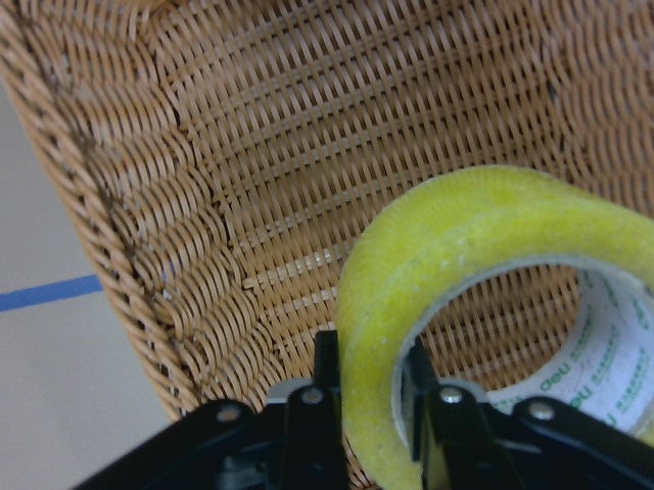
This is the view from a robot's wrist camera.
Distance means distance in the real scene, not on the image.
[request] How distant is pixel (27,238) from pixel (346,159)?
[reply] approx 17.5 centimetres
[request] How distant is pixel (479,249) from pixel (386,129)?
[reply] approx 12.2 centimetres
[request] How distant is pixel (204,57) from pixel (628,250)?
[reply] approx 19.0 centimetres
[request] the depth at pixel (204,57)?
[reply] It's roughly 22.2 centimetres from the lens.
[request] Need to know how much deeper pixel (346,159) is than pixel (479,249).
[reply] Depth difference is 11.2 centimetres.
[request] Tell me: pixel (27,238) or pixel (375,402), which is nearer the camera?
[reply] Pretty sure it's pixel (375,402).
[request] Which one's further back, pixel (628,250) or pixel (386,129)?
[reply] Probably pixel (386,129).
